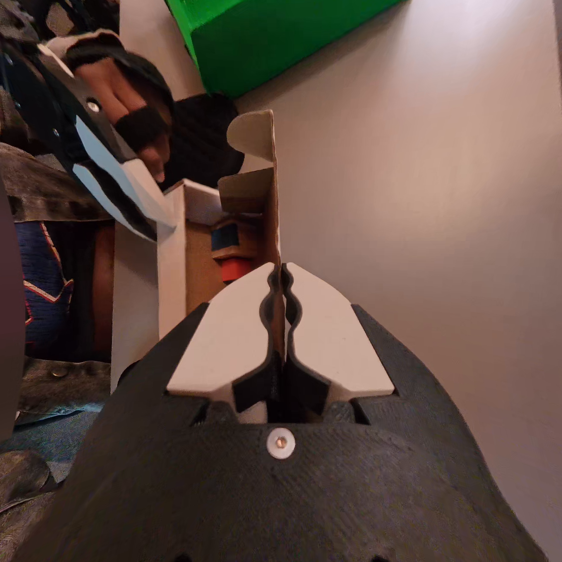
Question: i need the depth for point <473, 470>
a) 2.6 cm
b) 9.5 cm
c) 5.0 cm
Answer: c

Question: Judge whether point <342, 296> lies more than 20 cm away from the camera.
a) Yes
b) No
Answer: b

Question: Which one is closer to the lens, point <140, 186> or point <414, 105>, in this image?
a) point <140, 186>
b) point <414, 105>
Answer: a

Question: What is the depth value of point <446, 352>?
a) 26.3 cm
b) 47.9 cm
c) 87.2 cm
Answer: a

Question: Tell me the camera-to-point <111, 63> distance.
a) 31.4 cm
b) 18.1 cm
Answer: b

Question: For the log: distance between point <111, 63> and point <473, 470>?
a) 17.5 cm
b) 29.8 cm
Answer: b

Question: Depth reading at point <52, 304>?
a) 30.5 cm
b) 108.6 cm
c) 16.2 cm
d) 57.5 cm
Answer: a

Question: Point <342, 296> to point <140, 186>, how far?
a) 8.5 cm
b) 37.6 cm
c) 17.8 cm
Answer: c

